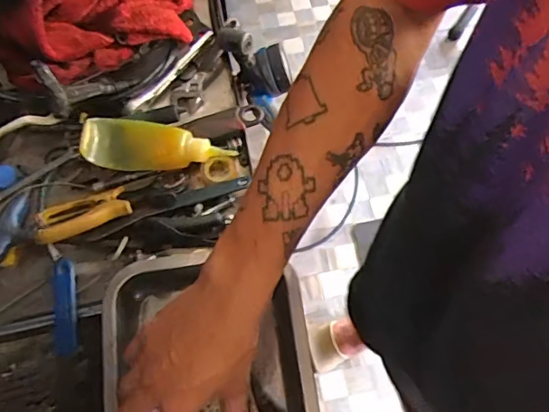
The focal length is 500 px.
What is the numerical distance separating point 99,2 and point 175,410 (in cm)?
48.2

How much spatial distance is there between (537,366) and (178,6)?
0.57 meters

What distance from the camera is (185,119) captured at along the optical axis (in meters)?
0.61

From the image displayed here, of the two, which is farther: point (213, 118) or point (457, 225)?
point (213, 118)

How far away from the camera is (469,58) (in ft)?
1.09

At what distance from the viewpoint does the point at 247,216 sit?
37.6 centimetres

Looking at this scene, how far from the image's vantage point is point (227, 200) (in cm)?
57.4

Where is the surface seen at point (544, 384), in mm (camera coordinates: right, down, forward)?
(168, 111, 320)

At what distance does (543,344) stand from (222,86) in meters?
0.49

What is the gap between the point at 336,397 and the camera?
4.401ft

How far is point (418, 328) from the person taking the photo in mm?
489

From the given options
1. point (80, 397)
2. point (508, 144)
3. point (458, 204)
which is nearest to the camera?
point (508, 144)

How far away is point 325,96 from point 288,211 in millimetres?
86

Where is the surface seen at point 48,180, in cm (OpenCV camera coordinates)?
(-26.5, -3.0, 58.5)

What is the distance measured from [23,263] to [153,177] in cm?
17.1

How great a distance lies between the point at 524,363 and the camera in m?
0.33

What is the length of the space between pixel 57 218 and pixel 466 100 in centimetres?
44.0

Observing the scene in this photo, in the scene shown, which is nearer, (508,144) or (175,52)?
(508,144)

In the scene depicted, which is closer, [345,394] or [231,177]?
[231,177]

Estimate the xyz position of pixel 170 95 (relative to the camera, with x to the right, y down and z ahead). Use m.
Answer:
(-0.134, -0.142, 0.643)

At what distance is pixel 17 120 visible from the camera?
550 millimetres

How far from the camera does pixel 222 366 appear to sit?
383 millimetres

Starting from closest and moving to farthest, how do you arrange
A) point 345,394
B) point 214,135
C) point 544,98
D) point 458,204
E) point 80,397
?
point 544,98 → point 458,204 → point 80,397 → point 214,135 → point 345,394
